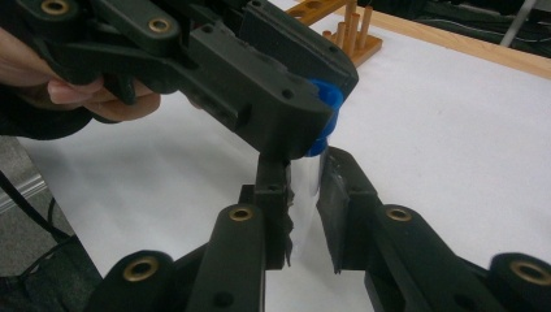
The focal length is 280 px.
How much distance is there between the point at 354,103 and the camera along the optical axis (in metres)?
0.342

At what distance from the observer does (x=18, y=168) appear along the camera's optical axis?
45.48 inches

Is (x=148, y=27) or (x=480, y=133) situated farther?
(x=480, y=133)

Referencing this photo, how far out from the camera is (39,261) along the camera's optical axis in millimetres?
301

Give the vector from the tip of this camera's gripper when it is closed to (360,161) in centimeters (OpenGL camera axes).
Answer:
(7.7, 0.0, -17.1)

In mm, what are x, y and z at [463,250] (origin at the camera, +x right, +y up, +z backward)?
(148, -74, -220)

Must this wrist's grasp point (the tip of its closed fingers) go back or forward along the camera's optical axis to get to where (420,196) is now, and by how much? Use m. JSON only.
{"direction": "forward", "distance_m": 0.141}

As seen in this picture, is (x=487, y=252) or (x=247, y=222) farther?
(x=487, y=252)

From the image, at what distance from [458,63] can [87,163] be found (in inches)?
18.93

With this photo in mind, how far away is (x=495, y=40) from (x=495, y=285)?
201.9 centimetres

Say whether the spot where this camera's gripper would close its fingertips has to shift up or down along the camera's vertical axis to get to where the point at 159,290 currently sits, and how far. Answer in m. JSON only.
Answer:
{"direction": "down", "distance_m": 0.019}

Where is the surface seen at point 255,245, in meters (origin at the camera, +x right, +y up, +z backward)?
(-0.004, -0.019, -0.061)

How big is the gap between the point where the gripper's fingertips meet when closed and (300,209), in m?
0.018

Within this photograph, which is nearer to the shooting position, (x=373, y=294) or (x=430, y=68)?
(x=373, y=294)

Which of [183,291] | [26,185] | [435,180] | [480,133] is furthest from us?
[26,185]

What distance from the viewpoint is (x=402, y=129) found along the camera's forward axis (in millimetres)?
310

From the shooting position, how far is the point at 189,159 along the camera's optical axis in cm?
29.8

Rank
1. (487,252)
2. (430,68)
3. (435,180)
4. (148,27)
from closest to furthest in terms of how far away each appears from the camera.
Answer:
(148,27) → (487,252) → (435,180) → (430,68)

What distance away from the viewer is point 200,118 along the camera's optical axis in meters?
0.339

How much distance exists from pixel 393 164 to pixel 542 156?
146mm

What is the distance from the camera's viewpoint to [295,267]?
0.218m

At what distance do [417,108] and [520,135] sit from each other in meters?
0.103

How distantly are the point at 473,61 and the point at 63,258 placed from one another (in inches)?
22.08

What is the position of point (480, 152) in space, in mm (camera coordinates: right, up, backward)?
(207, 3, -283)

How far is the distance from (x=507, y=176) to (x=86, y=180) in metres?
0.411

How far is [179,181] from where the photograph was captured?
279mm

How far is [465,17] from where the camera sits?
5.716ft
